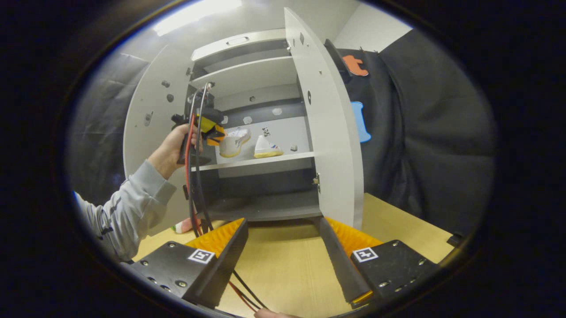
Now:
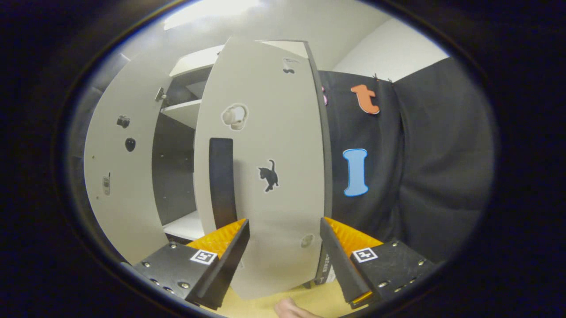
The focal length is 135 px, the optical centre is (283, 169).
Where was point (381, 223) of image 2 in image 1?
[394, 177]
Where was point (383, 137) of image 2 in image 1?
[375, 94]
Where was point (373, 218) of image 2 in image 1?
[383, 167]
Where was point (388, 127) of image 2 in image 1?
[379, 87]
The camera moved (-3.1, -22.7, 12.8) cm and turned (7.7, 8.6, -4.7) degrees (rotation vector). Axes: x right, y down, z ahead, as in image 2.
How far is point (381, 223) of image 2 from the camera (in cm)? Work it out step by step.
In image 1: (394, 177)
Lens distortion: too large to triangulate
Depth by eye ~ 64.1 cm
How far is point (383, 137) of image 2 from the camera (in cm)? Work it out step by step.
In image 1: (375, 94)
Lens distortion: too large to triangulate
Depth by eye ~ 61.2 cm
